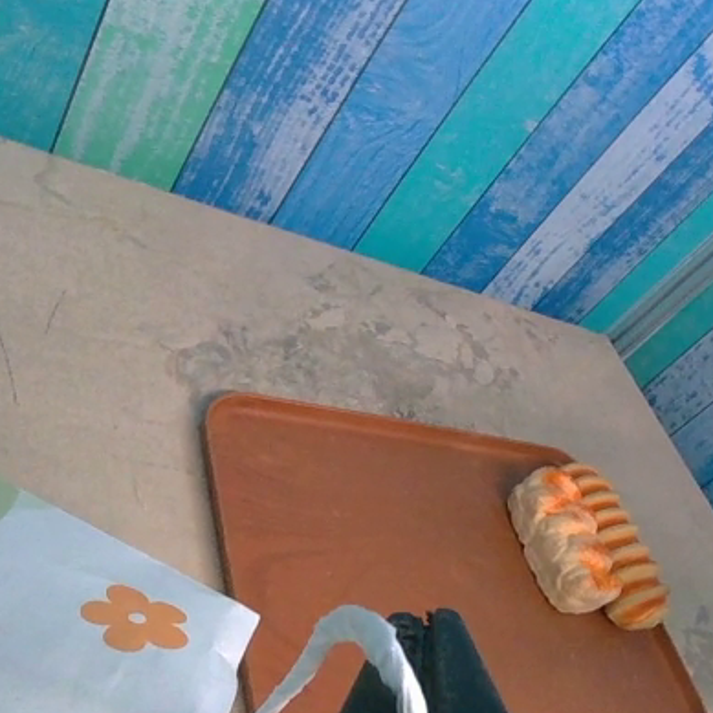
fingertips to the brown tray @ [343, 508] under 0.76m?
(A) Yes
(B) No
-> (A)
